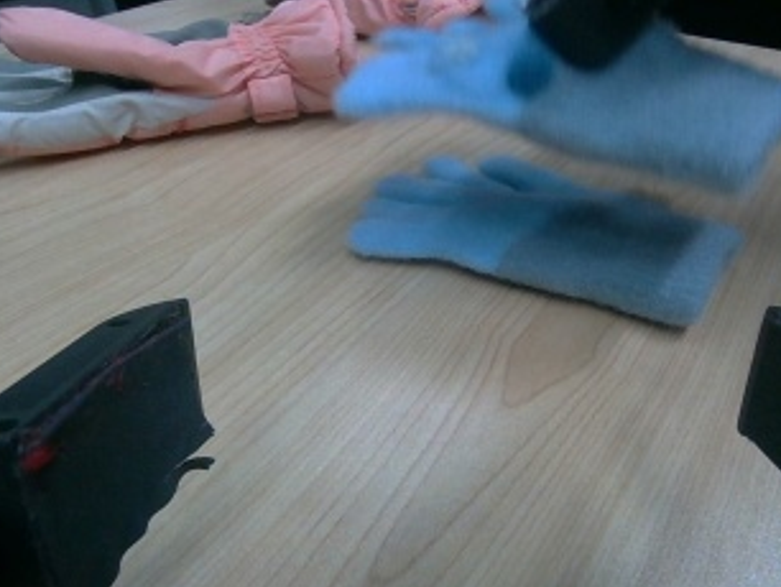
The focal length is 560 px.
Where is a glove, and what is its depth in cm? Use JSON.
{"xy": [593, 246], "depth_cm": 19.2}
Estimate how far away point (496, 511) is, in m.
0.13
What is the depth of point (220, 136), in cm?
28.5
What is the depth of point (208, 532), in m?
0.13
